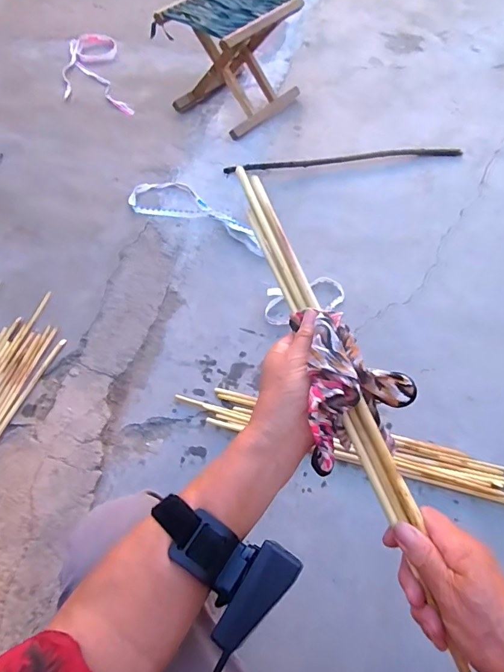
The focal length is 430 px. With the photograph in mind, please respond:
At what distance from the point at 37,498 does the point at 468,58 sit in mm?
1728

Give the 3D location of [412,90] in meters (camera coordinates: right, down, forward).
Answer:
(0.494, -0.757, 1.297)

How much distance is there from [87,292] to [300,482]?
2.084 ft

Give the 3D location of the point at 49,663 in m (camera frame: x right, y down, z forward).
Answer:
(-0.110, 0.178, 0.238)

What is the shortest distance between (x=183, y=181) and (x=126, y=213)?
17.9 cm

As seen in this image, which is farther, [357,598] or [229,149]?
[229,149]

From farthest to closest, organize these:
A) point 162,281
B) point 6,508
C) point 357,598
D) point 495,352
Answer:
point 162,281, point 495,352, point 6,508, point 357,598

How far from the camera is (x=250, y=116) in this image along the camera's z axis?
1.217m

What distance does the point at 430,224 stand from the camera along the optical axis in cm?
103.4

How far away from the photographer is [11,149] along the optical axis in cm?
124.1

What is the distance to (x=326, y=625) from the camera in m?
0.668

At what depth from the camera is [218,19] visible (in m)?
1.072

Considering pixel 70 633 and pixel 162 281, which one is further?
pixel 162 281

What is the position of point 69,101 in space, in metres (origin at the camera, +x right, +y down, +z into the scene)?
(-0.583, -0.751, 1.381)

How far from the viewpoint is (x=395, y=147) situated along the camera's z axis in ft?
3.873

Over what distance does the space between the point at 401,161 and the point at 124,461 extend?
1.018 m

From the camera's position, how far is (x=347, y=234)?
106.3 centimetres

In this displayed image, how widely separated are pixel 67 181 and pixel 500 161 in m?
1.165

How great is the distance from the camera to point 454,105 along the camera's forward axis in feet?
4.044

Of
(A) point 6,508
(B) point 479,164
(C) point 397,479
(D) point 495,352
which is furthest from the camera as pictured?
(B) point 479,164

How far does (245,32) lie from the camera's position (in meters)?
1.031

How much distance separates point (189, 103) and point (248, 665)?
136.7 cm

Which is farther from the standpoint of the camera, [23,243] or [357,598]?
[23,243]
